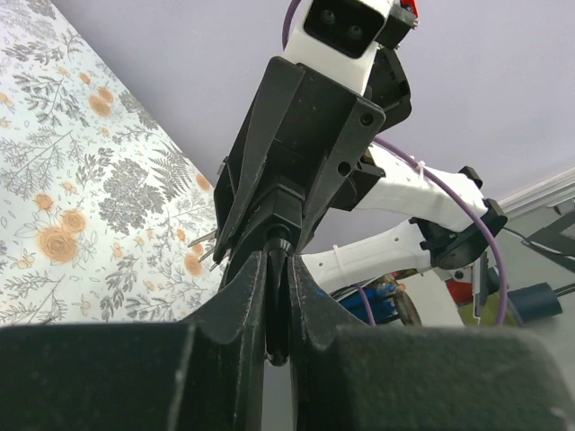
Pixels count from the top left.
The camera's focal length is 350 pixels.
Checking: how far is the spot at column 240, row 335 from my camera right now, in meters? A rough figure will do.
0.07 m
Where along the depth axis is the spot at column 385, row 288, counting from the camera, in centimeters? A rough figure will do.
259 cm
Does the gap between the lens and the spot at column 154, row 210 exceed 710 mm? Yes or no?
no
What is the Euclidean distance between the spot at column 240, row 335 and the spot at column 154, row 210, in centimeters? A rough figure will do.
54 cm
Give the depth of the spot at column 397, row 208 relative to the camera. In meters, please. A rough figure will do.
0.41 m
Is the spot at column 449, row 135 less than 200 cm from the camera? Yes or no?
yes
